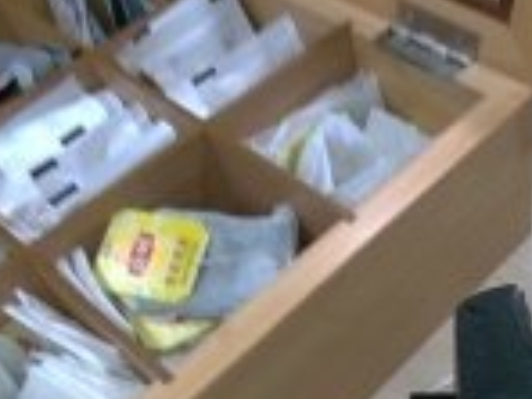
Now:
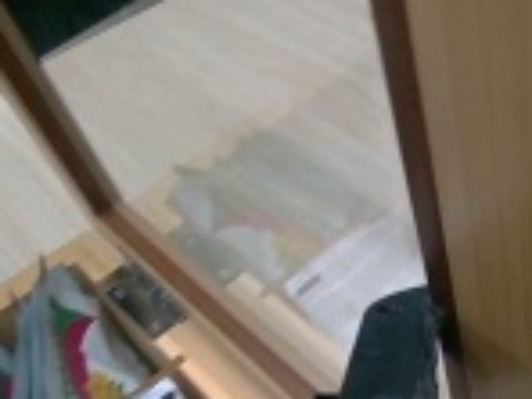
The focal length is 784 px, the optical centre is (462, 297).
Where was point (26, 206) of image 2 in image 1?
out of view
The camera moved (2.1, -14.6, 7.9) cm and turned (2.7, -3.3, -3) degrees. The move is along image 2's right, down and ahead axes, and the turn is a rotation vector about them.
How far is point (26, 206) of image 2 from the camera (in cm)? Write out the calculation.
In image 1: out of view, so can't triangulate
Estimated depth ≈ 41.7 cm
